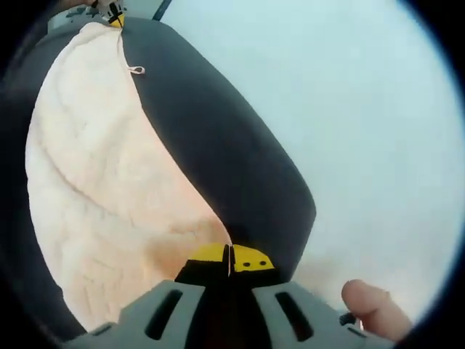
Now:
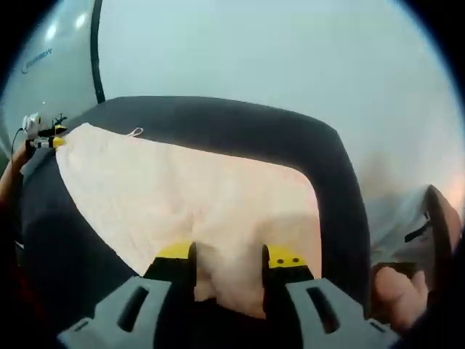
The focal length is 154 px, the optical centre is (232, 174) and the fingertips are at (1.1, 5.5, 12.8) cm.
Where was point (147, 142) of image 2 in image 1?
[131, 88]
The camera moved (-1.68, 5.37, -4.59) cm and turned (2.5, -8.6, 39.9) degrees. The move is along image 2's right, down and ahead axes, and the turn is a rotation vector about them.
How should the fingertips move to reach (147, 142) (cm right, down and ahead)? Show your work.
Same point in image 1: (131, 88)
Lens distortion: too large to triangulate
Depth by eye: about 23.5 cm
Right of the camera: about -14.8 cm
Down from the camera: about -5.5 cm
From the fingertips = (right, down, depth) - fingertips = (-14.8, -5.5, 23.5) - (1.1, 5.5, 12.8) = (-15.9, -11.0, 10.7) cm
Would closing now pinch that exact spot? no
